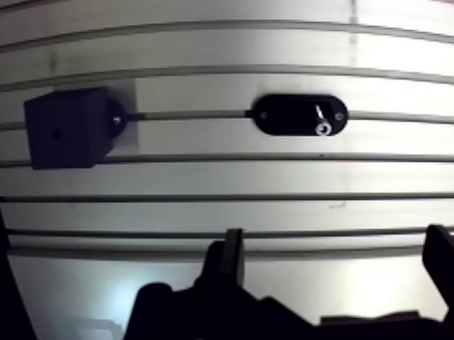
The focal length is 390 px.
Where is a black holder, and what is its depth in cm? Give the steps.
Pixel: (276, 114)
Endpoints: (249, 115), (348, 115)
Apparent span = 348 - 249 = 99 px
Actual span ≈ 11.0 cm
Depth = focal length * actual span / apparent span = 390 * 11.0 / 99 = 43.3 cm
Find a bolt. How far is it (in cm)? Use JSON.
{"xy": [319, 119], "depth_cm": 41.2}
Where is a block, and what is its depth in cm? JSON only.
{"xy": [80, 141], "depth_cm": 35.2}
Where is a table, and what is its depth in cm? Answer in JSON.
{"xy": [276, 181], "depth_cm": 45.3}
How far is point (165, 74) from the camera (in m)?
0.406
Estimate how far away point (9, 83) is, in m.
0.388
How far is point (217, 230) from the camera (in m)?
0.474
